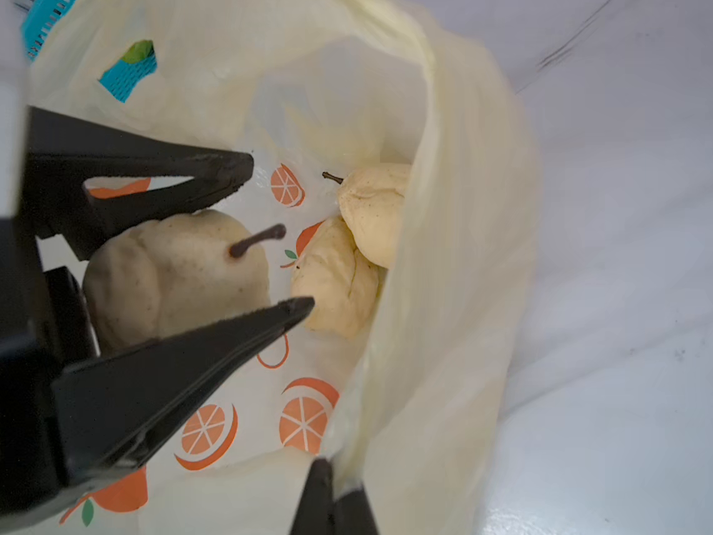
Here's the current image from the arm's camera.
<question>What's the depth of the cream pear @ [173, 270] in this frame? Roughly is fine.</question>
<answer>Around 14 centimeters.</answer>
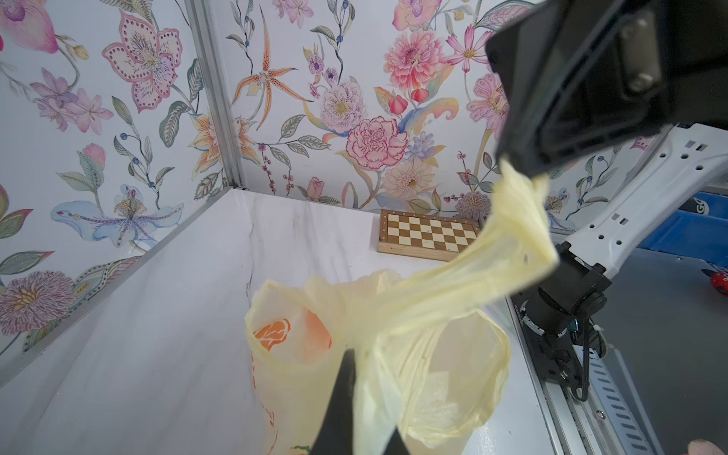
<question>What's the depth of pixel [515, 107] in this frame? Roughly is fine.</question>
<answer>Around 11 centimeters.</answer>
